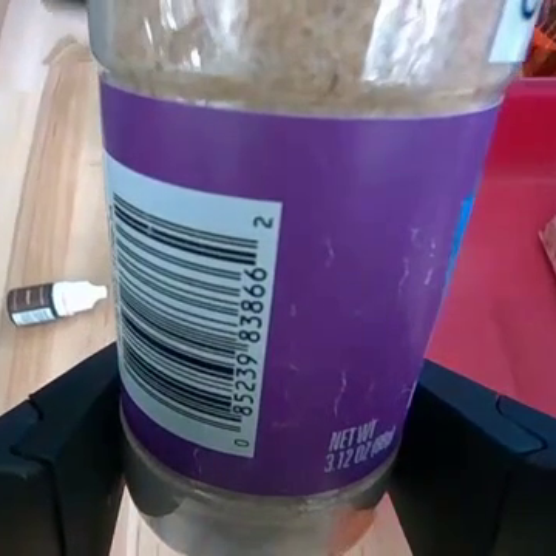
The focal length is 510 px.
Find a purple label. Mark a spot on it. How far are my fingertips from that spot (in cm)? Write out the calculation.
Where the fingertips would meet: at (260, 360), depth ~ 10.9 cm
Purple label: at (286, 213), depth ~ 5.0 cm
Ahead = object depth - fingertip depth = 5.0 - 10.9 = -5.9 cm
Right of the fingertips ~ -0.3 cm
Down from the fingertips ~ -2.5 cm
Straight-line distance = sqrt(ahead**2 + right**2 + down**2) = sqrt((-5.9)**2 + (-0.3)**2 + (-2.5)**2) = 6.4 cm
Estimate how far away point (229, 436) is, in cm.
6.5
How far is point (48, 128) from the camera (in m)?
0.33
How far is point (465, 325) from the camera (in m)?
0.25
